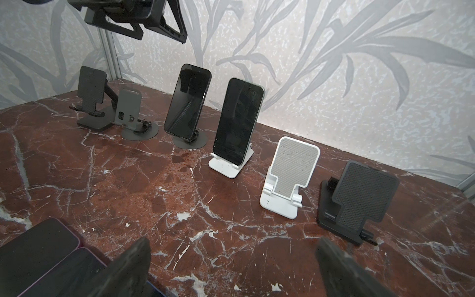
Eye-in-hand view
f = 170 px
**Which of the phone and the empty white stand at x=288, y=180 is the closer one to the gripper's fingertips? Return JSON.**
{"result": "empty white stand"}

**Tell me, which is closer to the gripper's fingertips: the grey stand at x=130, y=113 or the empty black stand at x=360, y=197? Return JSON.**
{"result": "empty black stand"}

